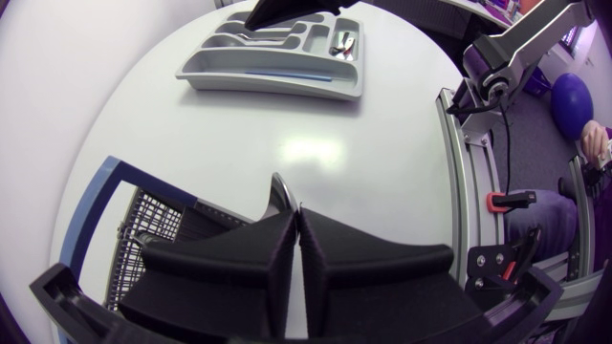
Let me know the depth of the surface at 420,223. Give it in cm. It's about 25.0 cm away.
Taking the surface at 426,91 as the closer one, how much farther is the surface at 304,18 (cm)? 10.7 cm, approximately.
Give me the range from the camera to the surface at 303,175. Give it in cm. 30.1 cm from the camera.
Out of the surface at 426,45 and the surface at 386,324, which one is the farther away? Probably the surface at 426,45.
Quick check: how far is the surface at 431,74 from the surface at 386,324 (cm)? About 50.2 cm, straight-line.
